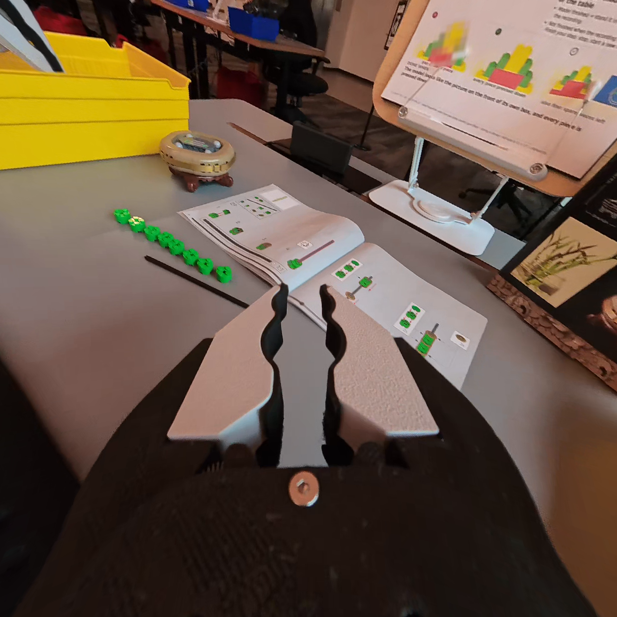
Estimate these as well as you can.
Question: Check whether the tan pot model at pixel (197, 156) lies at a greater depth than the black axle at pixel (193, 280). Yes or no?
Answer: yes

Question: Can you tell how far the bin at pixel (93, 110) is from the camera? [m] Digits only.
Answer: 0.342

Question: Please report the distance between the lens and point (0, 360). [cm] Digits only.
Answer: 18.1

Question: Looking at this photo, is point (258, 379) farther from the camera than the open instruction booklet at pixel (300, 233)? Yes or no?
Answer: no

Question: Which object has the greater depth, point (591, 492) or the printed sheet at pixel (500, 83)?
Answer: printed sheet at pixel (500, 83)

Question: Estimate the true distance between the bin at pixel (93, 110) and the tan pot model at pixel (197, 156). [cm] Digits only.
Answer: 14.9

